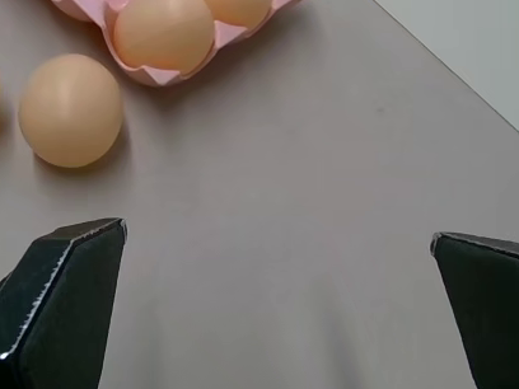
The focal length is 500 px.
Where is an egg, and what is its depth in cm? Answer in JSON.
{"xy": [70, 108], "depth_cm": 18.7}
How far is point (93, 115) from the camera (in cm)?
19.1
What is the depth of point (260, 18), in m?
0.250
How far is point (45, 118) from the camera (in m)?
0.185
